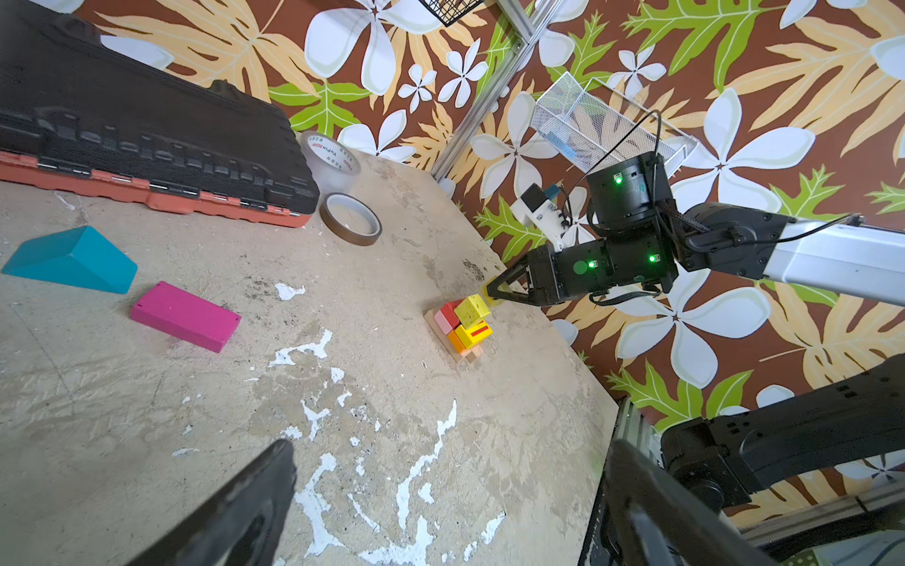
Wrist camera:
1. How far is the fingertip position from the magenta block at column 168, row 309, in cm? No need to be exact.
About 25 centimeters straight-line.
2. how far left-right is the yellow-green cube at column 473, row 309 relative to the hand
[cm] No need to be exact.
It comes to 3 centimeters to the right.
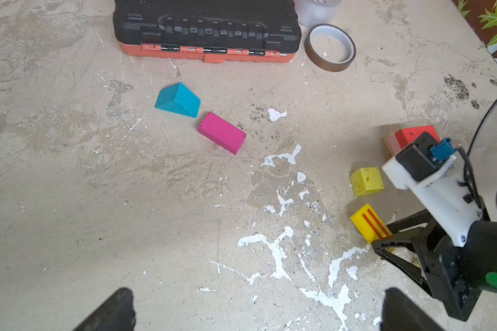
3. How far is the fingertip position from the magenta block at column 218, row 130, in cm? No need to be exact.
About 29 centimeters straight-line.
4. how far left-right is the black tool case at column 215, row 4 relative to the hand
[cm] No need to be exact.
It comes to 6 centimeters to the left.
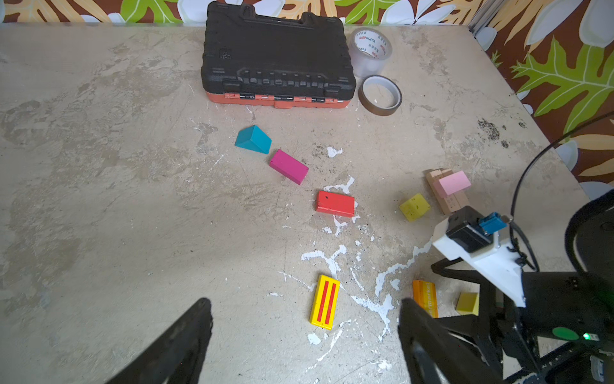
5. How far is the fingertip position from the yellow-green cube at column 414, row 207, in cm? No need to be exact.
About 31 centimeters straight-line.
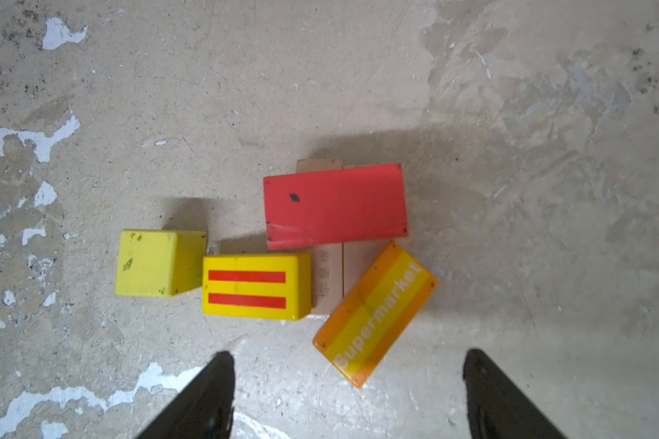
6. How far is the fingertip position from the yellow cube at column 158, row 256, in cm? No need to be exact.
About 11 centimeters straight-line.
